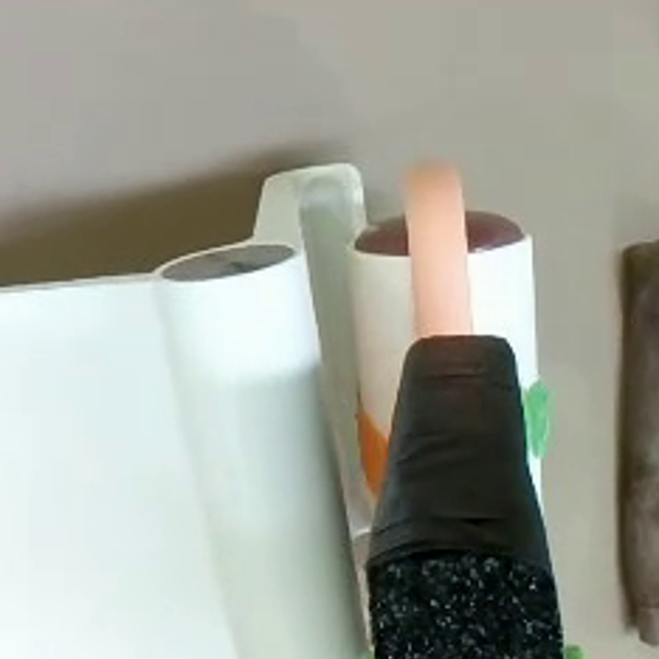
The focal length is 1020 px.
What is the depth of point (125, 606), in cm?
20.2
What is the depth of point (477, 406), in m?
0.13
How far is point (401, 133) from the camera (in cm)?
28.6
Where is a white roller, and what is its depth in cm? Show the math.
Pixel: (240, 333)
Edge pixels: (204, 524), (342, 497)
Span in the image = √((342 − 204)² + (524 − 497)²) = 141 px
Actual span ≈ 2.4 cm
Distance = focal length × actual span / span in the image = 1020 × 2.4 / 141 = 17.4 cm
